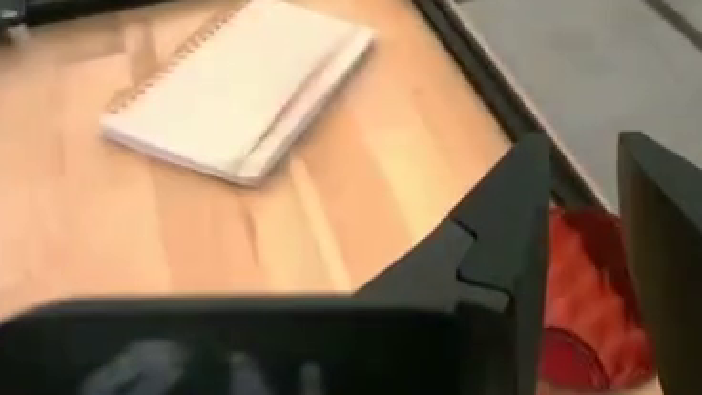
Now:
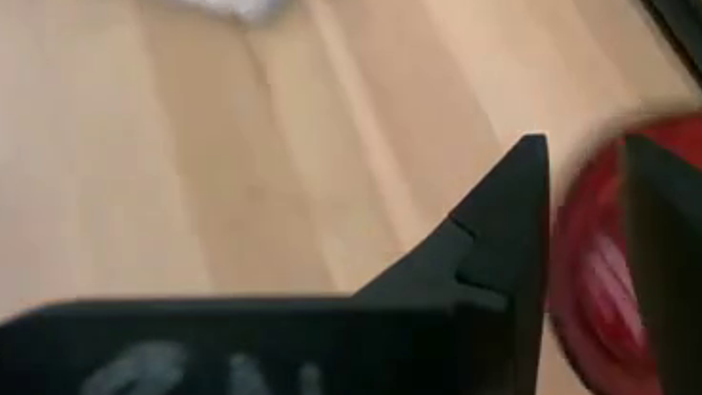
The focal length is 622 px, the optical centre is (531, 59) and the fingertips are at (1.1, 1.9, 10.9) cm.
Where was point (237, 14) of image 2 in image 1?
[236, 179]
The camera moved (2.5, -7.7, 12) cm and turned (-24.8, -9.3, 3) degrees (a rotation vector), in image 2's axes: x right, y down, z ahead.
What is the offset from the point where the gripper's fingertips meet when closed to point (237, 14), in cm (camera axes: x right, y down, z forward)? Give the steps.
In image 1: (236, 179)
Lens distortion: small
With the camera's turn undone = (236, 179) rotated by (24.8, 9.3, -3) degrees = (351, -82)
Disparity in x = 351 − 237 = 114 px
Pixels from centre = 351 − 531 = -180 px
Depth = (focal length × move right − pixels from centre × move ahead) / disparity = (622 × 2.5 − (-180) × 12) / 114 = (1555 − (-2160)) / 114 = 3715 / 114 = 32.6 cm
Right of the camera = (x − centre x) × depth / focal length = (237 − 531) × 32.6 / 622 = -15.4 cm
Down from the camera = (y − centre y) × depth / focal length = (14 − 59) × 32.6 / 622 = -2.4 cm
From the fingertips = (right, down, depth) − fingertips = (-15.4, -2.4, 32.6) − (1.1, 1.9, 10.9) = (-16.5, -4.3, 21.7) cm
Between the fingers? no
